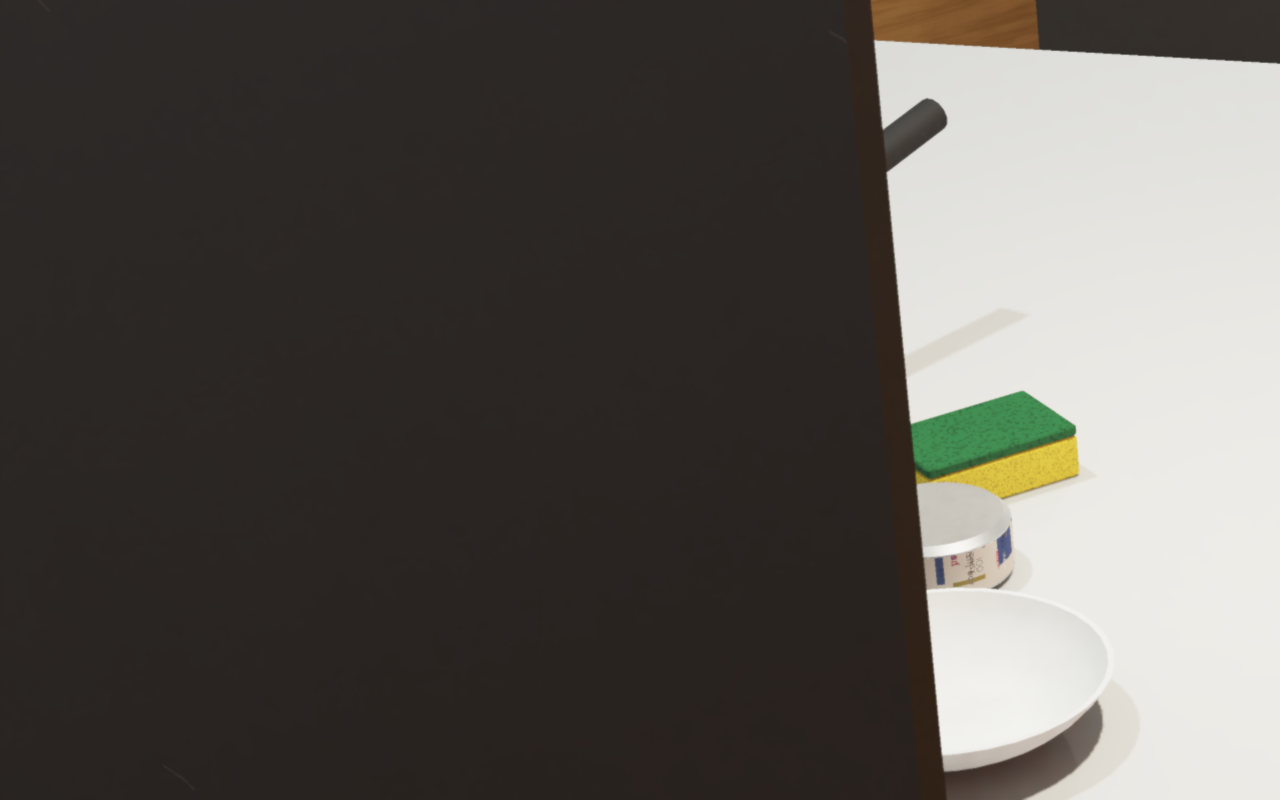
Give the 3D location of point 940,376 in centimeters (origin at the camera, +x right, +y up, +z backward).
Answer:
(17.9, 1.4, -232.4)

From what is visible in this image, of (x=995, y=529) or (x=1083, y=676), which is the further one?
(x=995, y=529)

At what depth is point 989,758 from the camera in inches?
73.20

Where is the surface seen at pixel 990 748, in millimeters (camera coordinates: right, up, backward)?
(166, -165, -1849)

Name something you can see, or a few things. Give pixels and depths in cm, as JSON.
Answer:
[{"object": "sponge", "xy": [997, 446], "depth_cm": 215.3}]

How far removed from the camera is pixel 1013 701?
1946mm

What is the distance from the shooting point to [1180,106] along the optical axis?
2.688 metres

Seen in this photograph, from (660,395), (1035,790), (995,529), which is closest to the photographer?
(660,395)

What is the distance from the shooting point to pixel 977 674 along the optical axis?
1975 millimetres

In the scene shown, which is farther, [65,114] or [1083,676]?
[1083,676]

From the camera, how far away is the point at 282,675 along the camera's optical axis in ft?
4.736

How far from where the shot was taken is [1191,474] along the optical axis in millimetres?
2165

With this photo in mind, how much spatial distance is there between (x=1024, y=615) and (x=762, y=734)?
2.135 ft

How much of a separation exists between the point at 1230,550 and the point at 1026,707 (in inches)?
7.79

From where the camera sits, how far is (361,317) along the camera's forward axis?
135.5 centimetres

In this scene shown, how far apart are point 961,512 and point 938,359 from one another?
11.18 inches

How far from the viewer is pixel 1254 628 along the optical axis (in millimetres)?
1994

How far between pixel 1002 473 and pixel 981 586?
118 mm
